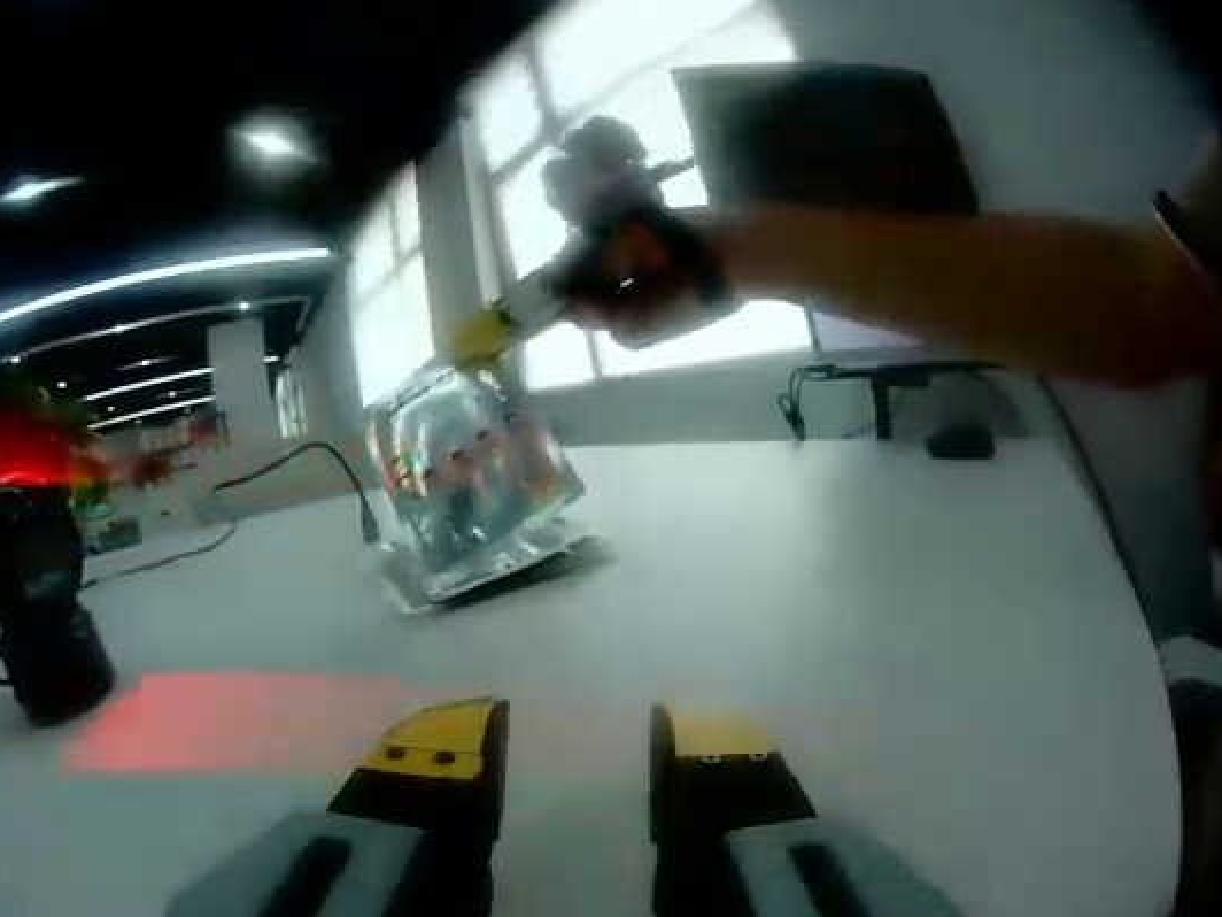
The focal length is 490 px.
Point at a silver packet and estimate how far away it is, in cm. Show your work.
Location: (478, 479)
Edge pixels: (391, 500), (549, 437)
Size in the image = √((549 - 391)² + (500 - 437)²) = 170 px
Real size ≈ 12.7 cm
Depth = focal length · real size / size in the image = 490 · 12.7 / 170 = 36.6 cm
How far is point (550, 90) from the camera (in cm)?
161.0
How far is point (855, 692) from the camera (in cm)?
14.3
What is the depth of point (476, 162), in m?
2.097
